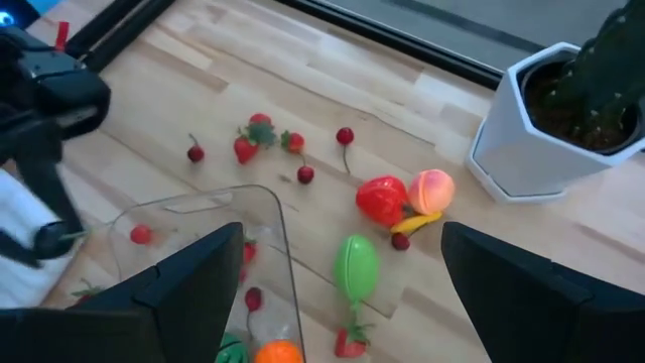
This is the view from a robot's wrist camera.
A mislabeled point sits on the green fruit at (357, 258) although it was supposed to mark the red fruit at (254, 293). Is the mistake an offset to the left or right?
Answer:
right
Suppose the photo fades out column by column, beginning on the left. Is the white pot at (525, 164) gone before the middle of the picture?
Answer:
no
